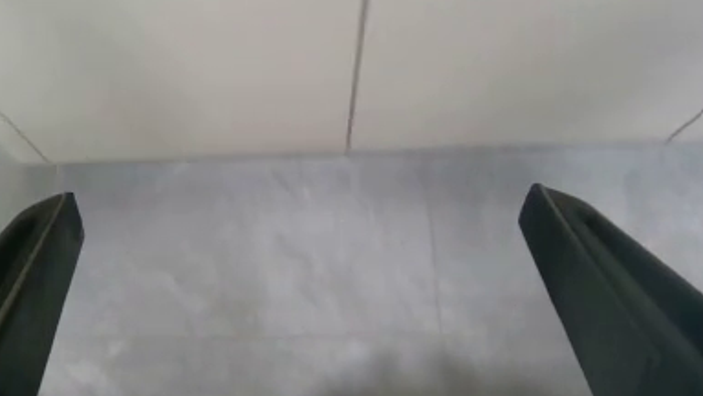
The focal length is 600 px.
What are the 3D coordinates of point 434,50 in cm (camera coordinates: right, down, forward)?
(8.1, -14.8, 62.8)

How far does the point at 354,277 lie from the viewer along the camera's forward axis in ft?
2.804

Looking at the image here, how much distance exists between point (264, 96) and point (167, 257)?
1.020ft

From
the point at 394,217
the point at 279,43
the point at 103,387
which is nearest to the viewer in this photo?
the point at 279,43

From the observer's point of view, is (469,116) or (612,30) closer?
(612,30)

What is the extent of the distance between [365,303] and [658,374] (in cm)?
76.9

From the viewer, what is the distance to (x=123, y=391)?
0.759 metres

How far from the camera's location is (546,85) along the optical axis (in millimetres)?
710

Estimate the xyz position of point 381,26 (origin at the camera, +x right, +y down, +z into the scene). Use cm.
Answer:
(2.6, -16.2, 58.5)

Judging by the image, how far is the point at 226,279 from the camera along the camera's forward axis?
0.836 meters

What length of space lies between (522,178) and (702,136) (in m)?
0.226

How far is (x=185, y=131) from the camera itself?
2.395 feet

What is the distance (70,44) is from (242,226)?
1.253ft

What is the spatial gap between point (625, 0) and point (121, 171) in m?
0.678

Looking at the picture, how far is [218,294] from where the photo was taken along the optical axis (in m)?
0.827

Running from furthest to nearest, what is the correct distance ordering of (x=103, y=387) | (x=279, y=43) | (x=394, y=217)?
(x=394, y=217) > (x=103, y=387) > (x=279, y=43)

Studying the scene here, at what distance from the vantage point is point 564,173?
36.85 inches

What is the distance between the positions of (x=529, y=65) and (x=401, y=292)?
1.151ft

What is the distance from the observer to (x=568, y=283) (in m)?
0.108

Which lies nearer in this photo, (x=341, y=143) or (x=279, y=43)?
(x=279, y=43)

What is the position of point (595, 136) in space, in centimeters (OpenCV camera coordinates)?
(31.7, -7.9, 83.7)

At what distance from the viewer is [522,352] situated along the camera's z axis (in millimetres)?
831

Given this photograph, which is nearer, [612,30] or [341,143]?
[612,30]
